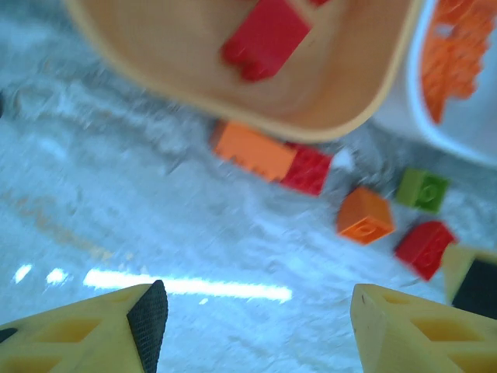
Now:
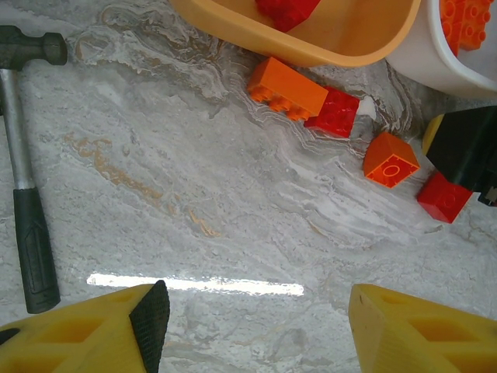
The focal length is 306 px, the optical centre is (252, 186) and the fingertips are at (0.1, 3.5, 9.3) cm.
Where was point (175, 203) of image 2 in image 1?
[126, 263]
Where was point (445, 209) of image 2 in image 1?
[421, 268]
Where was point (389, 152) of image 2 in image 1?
[363, 214]
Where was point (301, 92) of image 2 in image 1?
[266, 156]
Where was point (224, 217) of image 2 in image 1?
[180, 275]
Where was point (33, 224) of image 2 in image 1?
out of view
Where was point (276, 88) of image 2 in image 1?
[237, 152]
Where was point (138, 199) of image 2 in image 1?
[85, 258]
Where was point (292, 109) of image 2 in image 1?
[256, 169]
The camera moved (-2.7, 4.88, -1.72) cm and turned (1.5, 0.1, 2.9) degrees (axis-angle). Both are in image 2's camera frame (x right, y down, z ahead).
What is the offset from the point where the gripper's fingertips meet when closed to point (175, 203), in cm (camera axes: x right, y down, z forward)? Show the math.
In image 1: (126, 263)
Lens distortion: small
With the camera's turn undone = (126, 263) rotated by (-1.5, -0.1, -2.9) degrees = (129, 278)
Disparity in y = 278 - 203 = 75 px
Pixels from centre = 278 - 186 = 92 px
Depth = (focal length * move down - pixels from centre * move ahead) / disparity = (306 * 4.88 - 92 * (-1.72)) / 75 = (1493.28 - (-158.24)) / 75 = 1651.52 / 75 = 22.0 cm
Right of the camera = (x - centre x) * depth / focal length = (175 - 252) * 22.0 / 306 = -5.5 cm
Down from the camera = (y - centre y) * depth / focal length = (203 - 186) * 22.0 / 306 = 1.2 cm
Offset = (right, down, depth) - fingertips = (-5.5, 1.2, 22.0) - (0.1, 3.5, 9.3) = (-5.6, -2.3, 12.7) cm
Between the fingers? no
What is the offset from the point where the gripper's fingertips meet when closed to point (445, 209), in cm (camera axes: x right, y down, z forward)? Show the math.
In image 1: (421, 268)
Lens distortion: small
With the camera's turn undone = (421, 268) rotated by (-1.5, -0.1, -2.9) degrees = (426, 268)
Disparity in y = 268 - 209 = 59 px
Pixels from centre = 268 - 186 = 82 px
Depth = (focal length * move down - pixels from centre * move ahead) / disparity = (306 * 4.88 - 82 * (-1.72)) / 59 = (1493.28 - (-141.04)) / 59 = 1634.32 / 59 = 27.7 cm
Right of the camera ≈ 17.8 cm
Down from the camera ≈ 2.1 cm
Offset = (right, down, depth) - fingertips = (17.8, 2.1, 27.7) - (0.1, 3.5, 9.3) = (17.7, -1.4, 18.4) cm
Between the fingers? no
